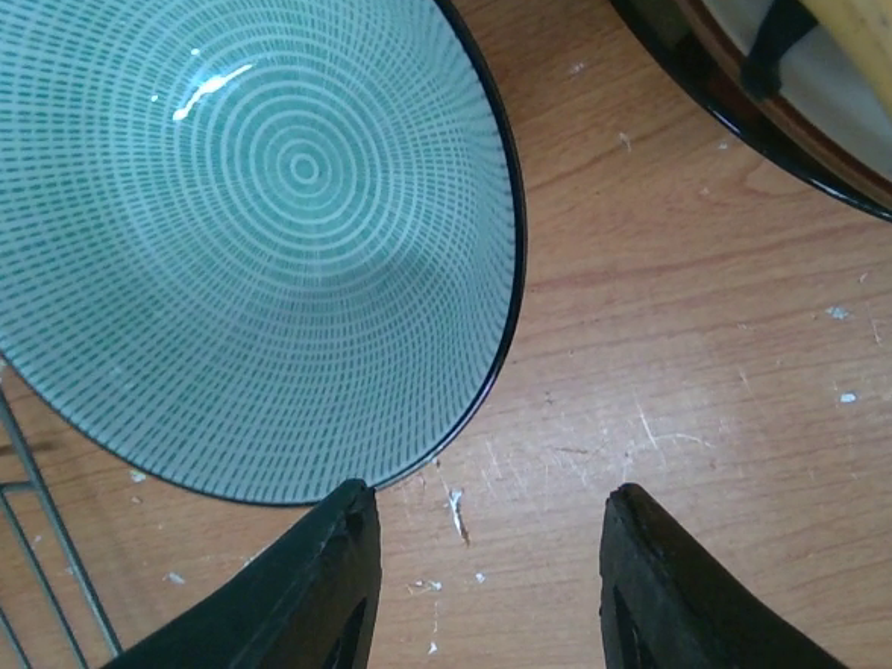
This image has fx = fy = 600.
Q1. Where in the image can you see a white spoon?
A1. I don't see the white spoon anywhere in the frame.

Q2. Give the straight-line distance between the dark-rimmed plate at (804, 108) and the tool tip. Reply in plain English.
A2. Distance is 7.3 cm.

